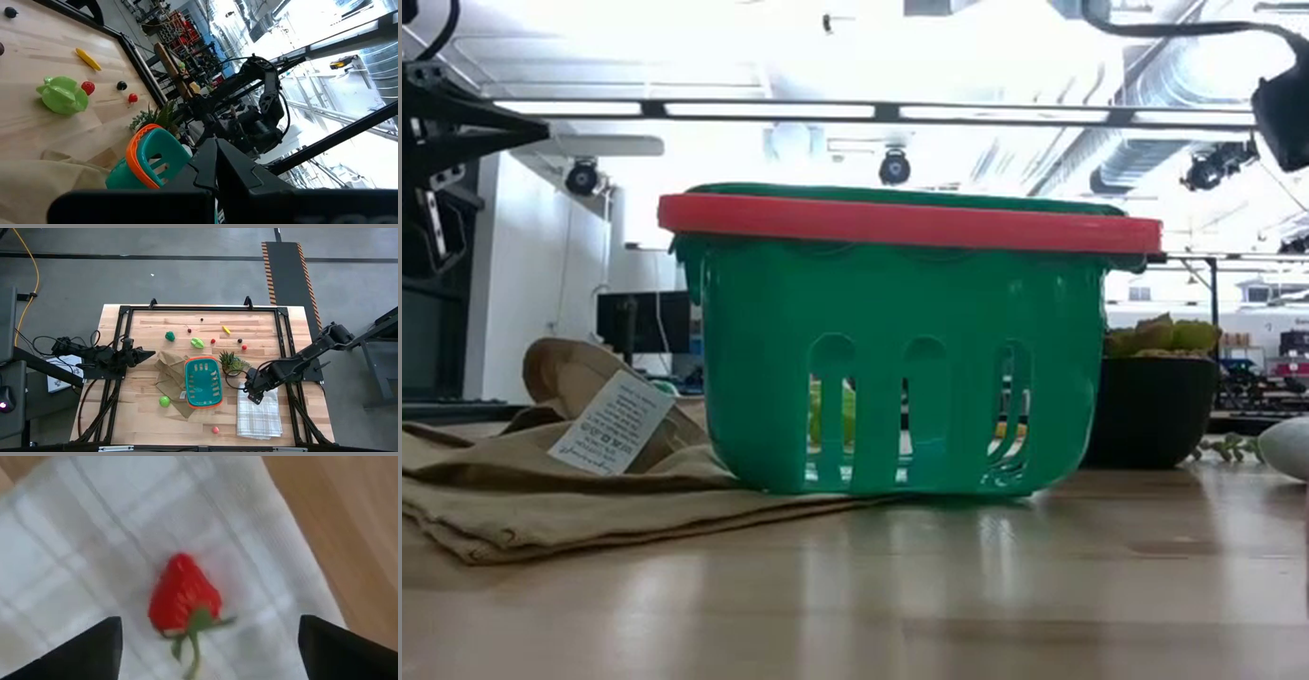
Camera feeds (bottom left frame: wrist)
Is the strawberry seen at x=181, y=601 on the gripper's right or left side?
left

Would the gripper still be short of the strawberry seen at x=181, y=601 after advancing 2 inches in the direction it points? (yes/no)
no

